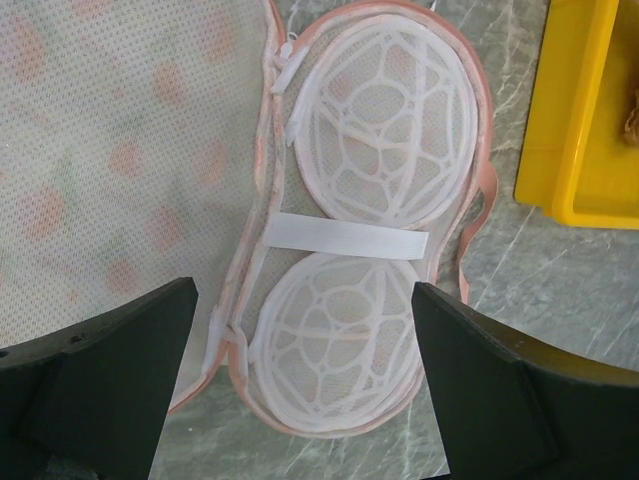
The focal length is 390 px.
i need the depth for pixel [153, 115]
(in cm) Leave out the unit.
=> 22.8
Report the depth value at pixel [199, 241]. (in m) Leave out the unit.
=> 0.254
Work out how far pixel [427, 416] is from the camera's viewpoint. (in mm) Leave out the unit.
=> 389
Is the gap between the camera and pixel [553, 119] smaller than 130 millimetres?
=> No
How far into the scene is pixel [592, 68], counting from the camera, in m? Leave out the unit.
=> 0.300
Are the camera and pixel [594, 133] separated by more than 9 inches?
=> Yes
